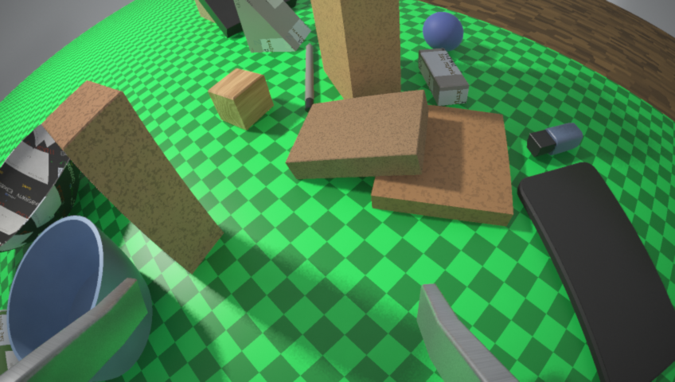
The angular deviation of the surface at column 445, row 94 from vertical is 0 degrees.
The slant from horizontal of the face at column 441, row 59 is 0 degrees.
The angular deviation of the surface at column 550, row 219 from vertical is 90 degrees.
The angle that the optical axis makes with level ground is 53 degrees.
